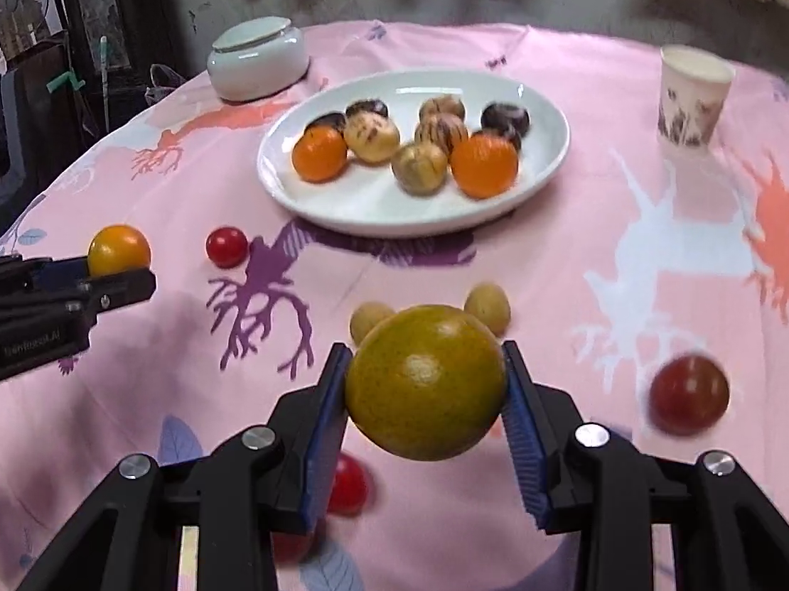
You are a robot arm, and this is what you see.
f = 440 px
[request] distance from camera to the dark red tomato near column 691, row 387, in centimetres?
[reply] That's 16.3 cm.
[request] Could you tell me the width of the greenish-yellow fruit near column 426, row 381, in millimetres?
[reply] Probably around 36 mm.
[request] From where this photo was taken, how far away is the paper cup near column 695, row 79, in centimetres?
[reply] Its depth is about 28.9 cm.
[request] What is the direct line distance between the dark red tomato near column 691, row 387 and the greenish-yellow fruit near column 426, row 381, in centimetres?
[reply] The distance is about 14.2 cm.
